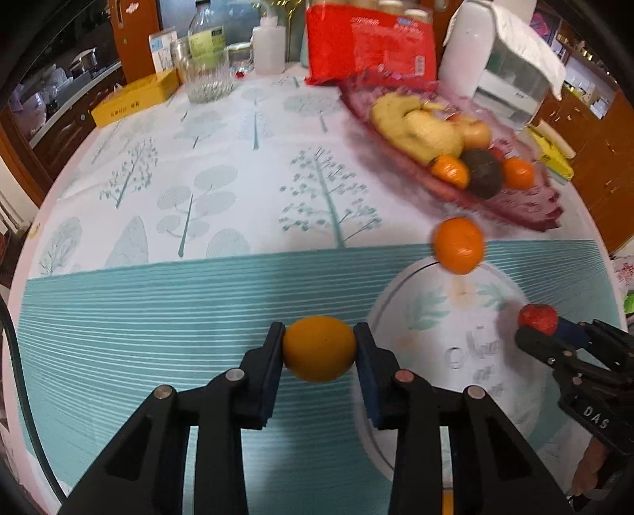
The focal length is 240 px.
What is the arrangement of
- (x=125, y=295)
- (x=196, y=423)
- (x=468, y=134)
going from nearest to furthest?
(x=196, y=423) < (x=125, y=295) < (x=468, y=134)

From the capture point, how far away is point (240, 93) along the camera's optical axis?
1.016 ft

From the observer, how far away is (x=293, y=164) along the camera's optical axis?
0.226 metres

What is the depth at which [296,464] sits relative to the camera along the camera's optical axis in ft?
0.375

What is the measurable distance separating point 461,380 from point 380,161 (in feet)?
0.732

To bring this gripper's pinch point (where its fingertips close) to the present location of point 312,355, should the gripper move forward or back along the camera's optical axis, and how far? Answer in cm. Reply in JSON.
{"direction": "back", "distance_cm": 3.2}

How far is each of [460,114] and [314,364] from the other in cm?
31.7

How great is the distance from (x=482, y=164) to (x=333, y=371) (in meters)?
0.232

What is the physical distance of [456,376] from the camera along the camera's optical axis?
5.67 inches

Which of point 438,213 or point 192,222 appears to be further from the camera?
point 438,213

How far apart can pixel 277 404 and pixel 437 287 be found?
0.144m

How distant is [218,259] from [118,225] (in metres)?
0.129

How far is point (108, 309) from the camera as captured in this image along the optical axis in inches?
5.74

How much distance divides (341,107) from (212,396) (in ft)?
1.192

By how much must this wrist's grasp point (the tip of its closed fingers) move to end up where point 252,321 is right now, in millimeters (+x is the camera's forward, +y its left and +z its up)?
(24, 41, -1)

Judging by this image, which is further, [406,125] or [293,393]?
[406,125]

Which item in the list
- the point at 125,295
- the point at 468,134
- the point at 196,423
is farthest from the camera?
the point at 468,134

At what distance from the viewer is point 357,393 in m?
0.138

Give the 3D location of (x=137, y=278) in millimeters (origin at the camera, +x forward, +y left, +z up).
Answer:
(161, 145, -8)

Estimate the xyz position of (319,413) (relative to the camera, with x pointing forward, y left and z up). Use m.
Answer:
(0.131, -0.003, -0.089)

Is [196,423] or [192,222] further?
[192,222]

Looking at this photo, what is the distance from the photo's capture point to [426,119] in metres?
0.191

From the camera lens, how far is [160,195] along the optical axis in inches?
7.89

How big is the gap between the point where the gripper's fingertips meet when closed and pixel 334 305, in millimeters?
37

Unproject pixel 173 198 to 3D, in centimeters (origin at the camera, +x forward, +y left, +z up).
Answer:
(19.9, 13.6, 6.7)

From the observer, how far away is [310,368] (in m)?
0.099

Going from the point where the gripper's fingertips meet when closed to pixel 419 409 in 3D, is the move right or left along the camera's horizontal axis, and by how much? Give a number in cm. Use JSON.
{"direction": "right", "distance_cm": 3.2}
